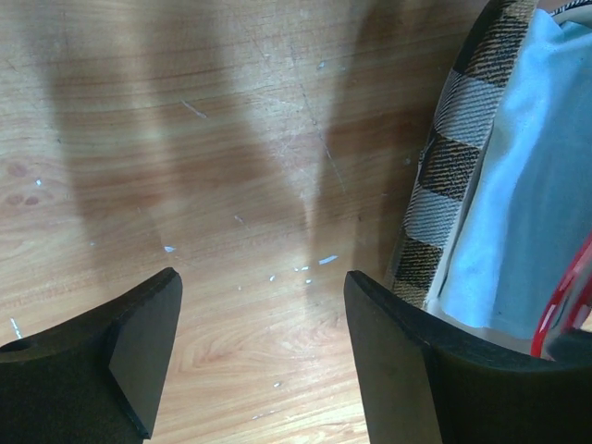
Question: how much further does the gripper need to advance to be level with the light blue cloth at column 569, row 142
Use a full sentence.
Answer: The forward offset of the light blue cloth at column 569, row 142 from the gripper's fingertips along the approach axis is 1.6 in.

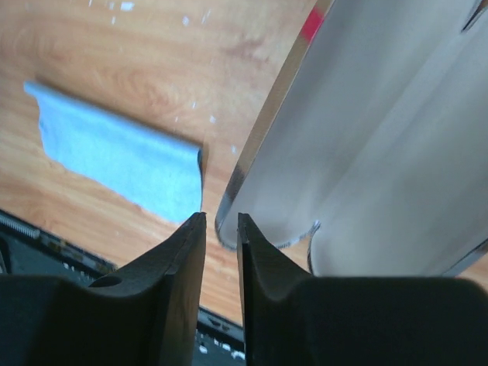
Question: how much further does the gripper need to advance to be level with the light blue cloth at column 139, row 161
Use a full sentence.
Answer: The forward offset of the light blue cloth at column 139, row 161 from the gripper's fingertips along the approach axis is 3.0 in.

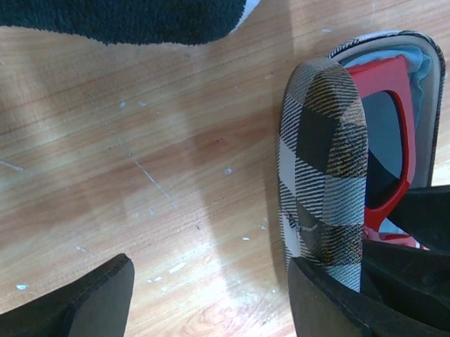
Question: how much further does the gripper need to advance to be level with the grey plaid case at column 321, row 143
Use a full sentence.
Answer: The forward offset of the grey plaid case at column 321, row 143 from the gripper's fingertips along the approach axis is 0.3 in.

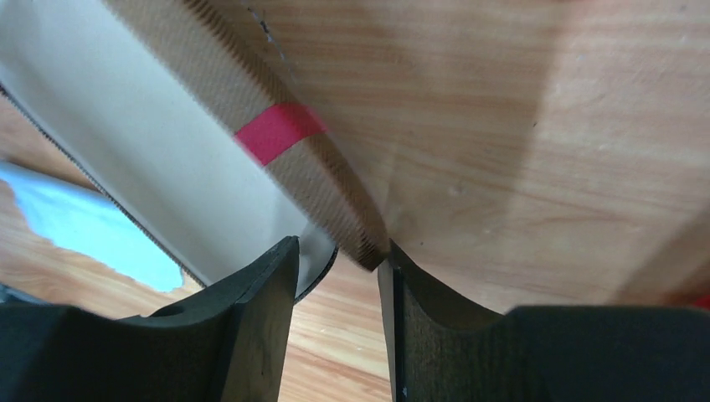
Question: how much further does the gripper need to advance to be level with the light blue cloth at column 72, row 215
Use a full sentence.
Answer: The forward offset of the light blue cloth at column 72, row 215 from the gripper's fingertips along the approach axis is 2.4 in.

